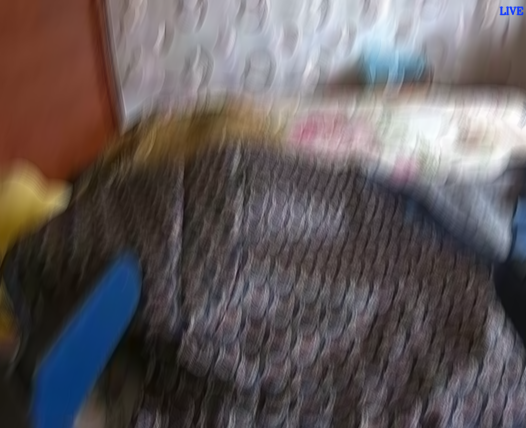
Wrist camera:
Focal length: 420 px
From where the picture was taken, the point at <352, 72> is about 2.05 m away.
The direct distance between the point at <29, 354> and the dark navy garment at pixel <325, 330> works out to 0.23 m.
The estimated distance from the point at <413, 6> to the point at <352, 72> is 0.47 m.
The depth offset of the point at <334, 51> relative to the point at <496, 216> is 1.64 m.
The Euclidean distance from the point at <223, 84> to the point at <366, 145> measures 1.24 m.
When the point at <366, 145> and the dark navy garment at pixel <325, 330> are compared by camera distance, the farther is the point at <366, 145>.
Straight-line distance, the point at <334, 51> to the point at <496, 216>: 1.84 m.
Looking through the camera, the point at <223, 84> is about 2.15 m away.
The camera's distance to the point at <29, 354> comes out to 0.07 m.
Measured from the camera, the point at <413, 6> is 1.84 m away.
